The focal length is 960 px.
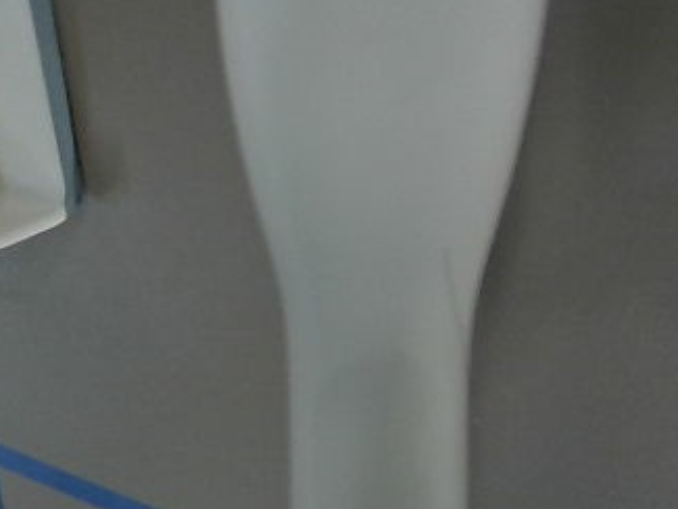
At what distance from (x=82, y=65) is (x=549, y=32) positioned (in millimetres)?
116

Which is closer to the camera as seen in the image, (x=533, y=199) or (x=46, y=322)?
(x=533, y=199)

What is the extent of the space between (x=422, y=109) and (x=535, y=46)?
0.093 feet

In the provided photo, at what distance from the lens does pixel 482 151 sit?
15.0 cm

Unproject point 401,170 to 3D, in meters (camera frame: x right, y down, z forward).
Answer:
(0.009, -0.013, 0.143)

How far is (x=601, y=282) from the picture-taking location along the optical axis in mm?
195

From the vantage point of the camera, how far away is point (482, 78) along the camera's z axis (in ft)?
0.480

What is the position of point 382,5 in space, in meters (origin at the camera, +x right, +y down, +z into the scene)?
(0.006, -0.036, 0.138)

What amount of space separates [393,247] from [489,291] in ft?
0.226

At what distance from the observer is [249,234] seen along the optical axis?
0.233m

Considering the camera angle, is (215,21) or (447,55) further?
(215,21)

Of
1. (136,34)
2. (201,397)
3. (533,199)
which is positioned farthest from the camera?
(201,397)

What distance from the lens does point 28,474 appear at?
0.324 m

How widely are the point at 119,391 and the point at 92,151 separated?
0.251 ft

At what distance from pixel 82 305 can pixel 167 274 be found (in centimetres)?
3.7

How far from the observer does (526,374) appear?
0.213 meters

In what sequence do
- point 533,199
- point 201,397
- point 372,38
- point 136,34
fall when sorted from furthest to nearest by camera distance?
point 201,397, point 136,34, point 533,199, point 372,38

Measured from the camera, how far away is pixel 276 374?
0.815ft

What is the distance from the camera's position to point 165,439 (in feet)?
0.922

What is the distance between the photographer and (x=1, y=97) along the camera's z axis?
24.9 cm

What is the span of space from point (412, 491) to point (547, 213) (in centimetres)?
7.3

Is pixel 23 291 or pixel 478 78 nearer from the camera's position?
pixel 478 78

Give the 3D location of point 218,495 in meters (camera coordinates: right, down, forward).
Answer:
(-0.035, 0.071, 0.282)
